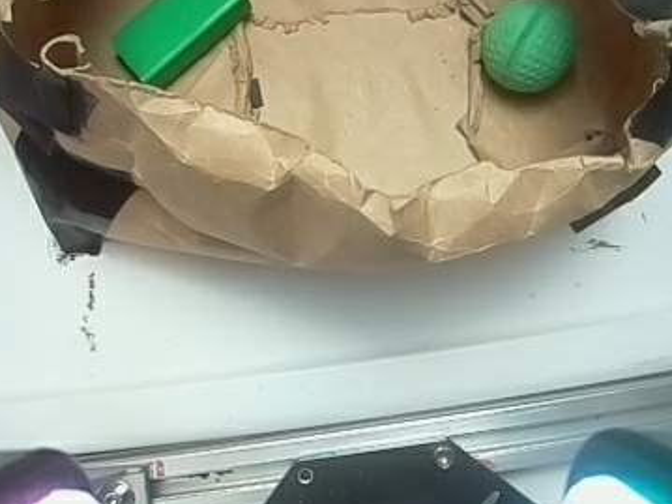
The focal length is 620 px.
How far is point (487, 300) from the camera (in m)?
0.28
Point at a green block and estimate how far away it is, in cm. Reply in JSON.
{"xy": [182, 21], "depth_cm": 27.7}
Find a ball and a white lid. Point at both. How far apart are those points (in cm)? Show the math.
Ball: at (526, 45), depth ≈ 25.7 cm
White lid: at (364, 317), depth ≈ 28.4 cm
Offset across the image ≈ 13.4 cm
Depth offset = 28.4 - 25.7 = 2.7 cm
Straight-line distance = √(offset across the image² + depth offset²) = √(13.4² + 2.7²) = 13.7 cm
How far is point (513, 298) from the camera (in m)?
0.28
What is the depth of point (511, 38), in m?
0.26
